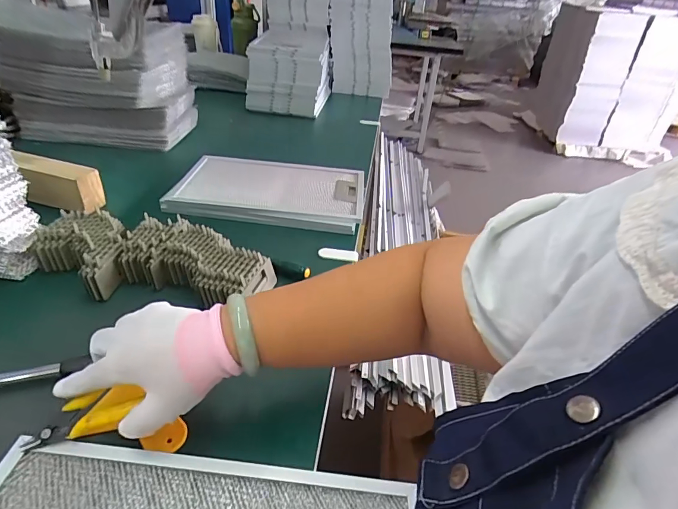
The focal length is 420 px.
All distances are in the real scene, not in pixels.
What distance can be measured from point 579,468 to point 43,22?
1304mm

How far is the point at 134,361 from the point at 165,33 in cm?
82.0

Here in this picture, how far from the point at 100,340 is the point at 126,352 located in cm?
3.9

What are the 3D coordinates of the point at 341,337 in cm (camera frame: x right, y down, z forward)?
(0.2, 7.1, 35.7)

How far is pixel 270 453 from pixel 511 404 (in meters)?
0.265

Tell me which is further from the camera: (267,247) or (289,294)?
(267,247)

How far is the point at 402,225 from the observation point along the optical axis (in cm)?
101.6

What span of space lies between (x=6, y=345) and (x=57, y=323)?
5.2 cm

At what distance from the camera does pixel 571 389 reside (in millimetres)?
207

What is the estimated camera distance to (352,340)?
35.9 centimetres

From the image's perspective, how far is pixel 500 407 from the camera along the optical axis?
24.7cm

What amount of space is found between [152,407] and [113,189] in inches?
31.86

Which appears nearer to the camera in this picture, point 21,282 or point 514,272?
point 514,272

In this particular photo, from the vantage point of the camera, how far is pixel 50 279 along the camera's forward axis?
55.3 centimetres

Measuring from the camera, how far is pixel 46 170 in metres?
0.670

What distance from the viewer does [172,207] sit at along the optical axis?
70.3cm

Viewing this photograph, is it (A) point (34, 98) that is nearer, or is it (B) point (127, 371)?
(B) point (127, 371)

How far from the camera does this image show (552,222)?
26.3 cm

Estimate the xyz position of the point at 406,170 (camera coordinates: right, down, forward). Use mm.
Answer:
(208, -259, 1279)

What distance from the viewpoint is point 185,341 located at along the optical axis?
1.124 feet

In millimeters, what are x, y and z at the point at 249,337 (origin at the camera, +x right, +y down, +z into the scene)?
(-73, 68, 341)

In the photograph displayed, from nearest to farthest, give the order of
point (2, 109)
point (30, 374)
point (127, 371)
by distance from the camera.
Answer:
point (127, 371), point (30, 374), point (2, 109)

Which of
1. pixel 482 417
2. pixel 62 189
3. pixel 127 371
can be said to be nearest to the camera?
pixel 482 417
